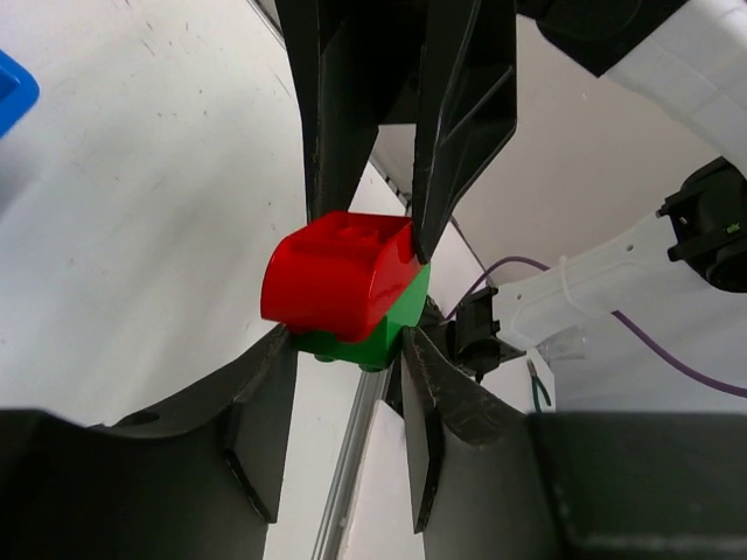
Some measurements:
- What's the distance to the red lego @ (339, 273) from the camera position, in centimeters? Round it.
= 12
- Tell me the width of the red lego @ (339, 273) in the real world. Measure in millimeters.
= 43
